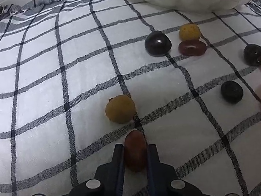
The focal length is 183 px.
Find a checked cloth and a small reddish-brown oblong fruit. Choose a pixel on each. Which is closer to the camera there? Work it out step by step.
Checked cloth: at (18, 94), depth ≈ 17.3 cm
Small reddish-brown oblong fruit: at (135, 151), depth ≈ 11.7 cm
Depths: 11.7 < 17.3
Closer to the camera: small reddish-brown oblong fruit
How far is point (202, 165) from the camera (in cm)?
12.2
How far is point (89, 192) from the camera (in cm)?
6.8
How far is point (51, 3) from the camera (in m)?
0.319
